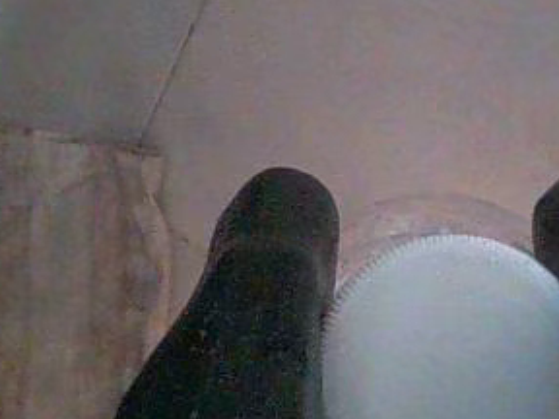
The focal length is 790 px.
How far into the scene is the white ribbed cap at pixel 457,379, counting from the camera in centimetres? approximately 7.7 cm
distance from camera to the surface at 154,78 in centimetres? approximately 63.2 cm
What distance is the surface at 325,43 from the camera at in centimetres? approximately 61.0 cm
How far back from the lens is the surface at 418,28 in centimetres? approximately 59.4 cm
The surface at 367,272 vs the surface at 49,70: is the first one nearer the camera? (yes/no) yes
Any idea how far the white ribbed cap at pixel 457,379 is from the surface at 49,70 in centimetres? approximately 60.4 cm
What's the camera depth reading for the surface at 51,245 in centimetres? approximately 63.8 cm
